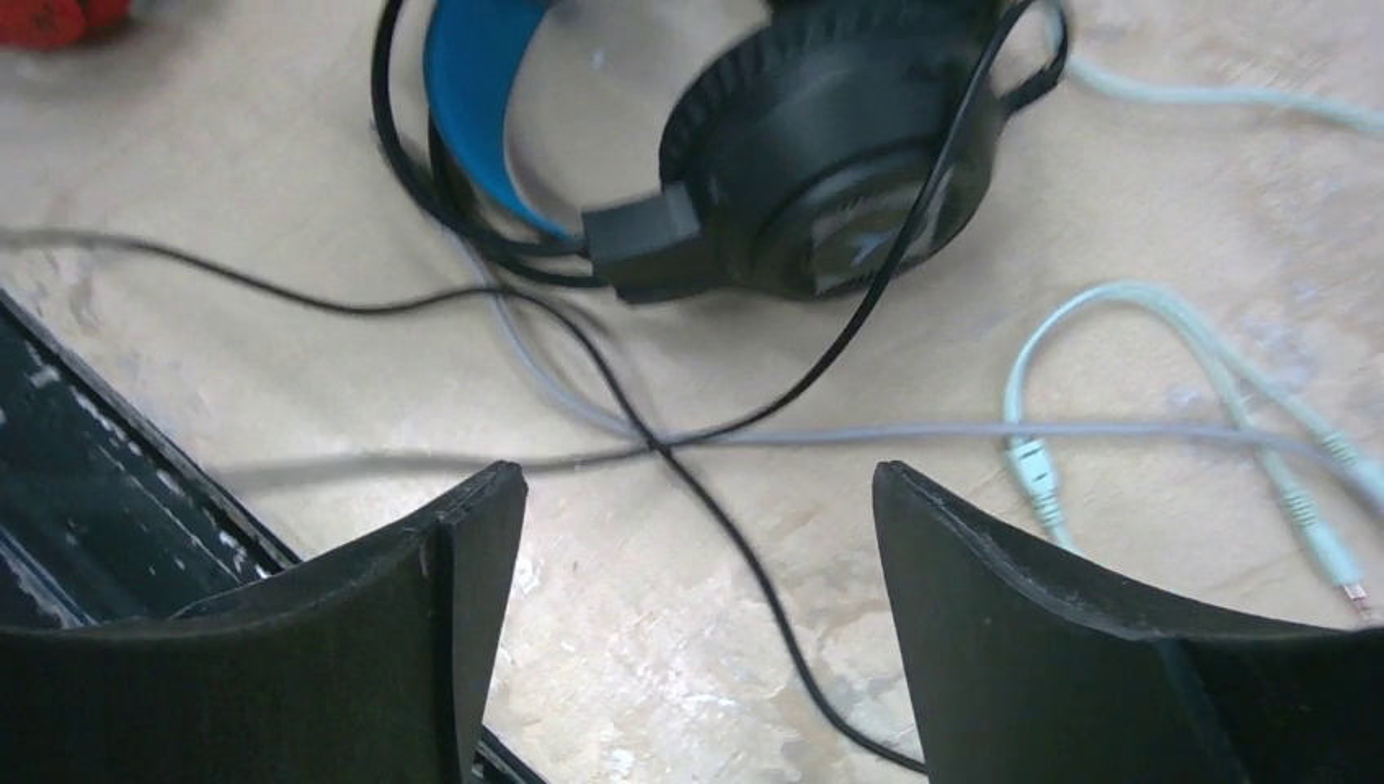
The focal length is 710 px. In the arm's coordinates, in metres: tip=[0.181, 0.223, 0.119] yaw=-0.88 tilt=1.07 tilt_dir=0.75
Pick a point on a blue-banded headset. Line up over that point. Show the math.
Blue-banded headset: at (810, 123)
Spot straight below the gripper: (738, 496)
Offset right in the image ≈ 0.027 m
Offset up in the image ≈ 0.091 m
Image right, in the arm's axes = (cos(yaw), sin(yaw)) = (cos(-0.88), sin(-0.88)) = (0.637, -0.771)
Image up, in the arm's axes = (-sin(yaw), cos(yaw)) = (0.771, 0.637)
Move = offset right · image right + offset up · image up = 0.027 · (0.637, -0.771) + 0.091 · (0.771, 0.637) = (0.087, 0.037) m
New position = tip + move = (0.181, 0.223) + (0.087, 0.037) = (0.268, 0.260) m
Distance to move = √(0.087² + 0.037²) = 0.095 m
Lined up before moving (within 0.02 m)? 0.095 ≥ 0.02, so no
